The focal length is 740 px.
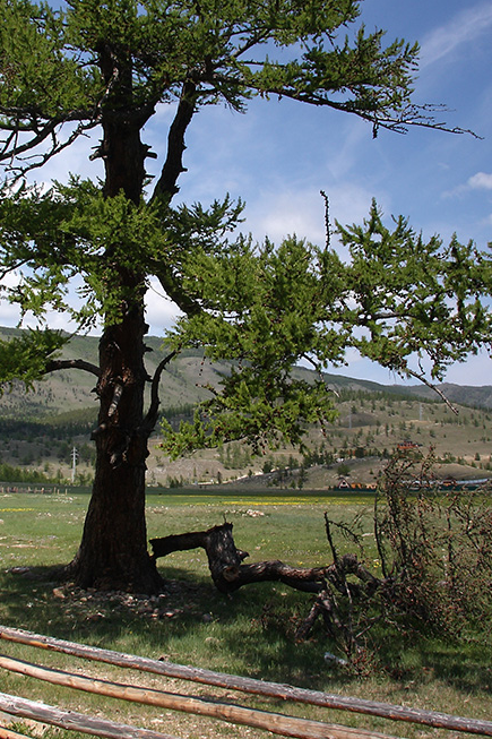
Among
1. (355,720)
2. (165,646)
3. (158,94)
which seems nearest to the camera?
(355,720)

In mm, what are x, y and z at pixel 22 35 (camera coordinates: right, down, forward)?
(-3376, -5036, 10795)

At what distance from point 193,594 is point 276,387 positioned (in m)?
7.90

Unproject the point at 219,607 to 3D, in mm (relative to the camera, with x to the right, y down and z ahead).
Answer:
(-526, 4667, 14768)

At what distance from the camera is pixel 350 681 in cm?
1031

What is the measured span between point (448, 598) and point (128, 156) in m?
10.3

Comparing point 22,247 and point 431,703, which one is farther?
point 22,247

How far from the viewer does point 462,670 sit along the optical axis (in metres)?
11.1

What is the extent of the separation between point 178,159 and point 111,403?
5.24 metres

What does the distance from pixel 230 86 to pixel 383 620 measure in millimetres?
9739

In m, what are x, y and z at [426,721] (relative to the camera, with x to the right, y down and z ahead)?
(1.20, 2.35, 5.11)

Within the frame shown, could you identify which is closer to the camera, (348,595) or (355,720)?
(355,720)

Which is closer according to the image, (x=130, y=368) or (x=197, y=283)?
(x=197, y=283)

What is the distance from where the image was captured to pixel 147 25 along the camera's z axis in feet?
41.1

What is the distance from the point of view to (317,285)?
33.1 feet

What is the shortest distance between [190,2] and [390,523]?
9.55 meters

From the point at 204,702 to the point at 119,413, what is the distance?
960 cm

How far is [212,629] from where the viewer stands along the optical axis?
12703mm

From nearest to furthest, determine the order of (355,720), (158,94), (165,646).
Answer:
(355,720) → (165,646) → (158,94)

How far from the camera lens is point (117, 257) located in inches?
481

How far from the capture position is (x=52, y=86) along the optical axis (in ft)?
37.2

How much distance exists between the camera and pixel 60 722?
18.7ft

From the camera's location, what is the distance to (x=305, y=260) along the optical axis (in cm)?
1005
